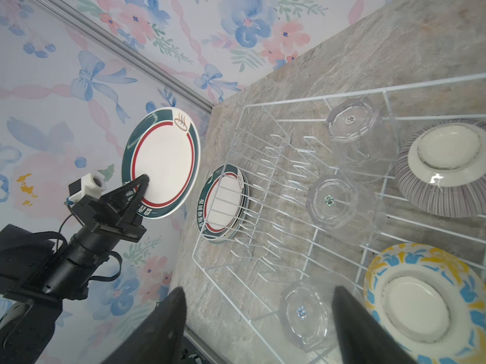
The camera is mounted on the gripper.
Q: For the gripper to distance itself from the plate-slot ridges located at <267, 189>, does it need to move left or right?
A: left
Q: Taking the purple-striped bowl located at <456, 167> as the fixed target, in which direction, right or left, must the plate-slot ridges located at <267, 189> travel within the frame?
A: right
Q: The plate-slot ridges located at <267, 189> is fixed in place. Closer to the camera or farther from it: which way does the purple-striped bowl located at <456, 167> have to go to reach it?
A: farther
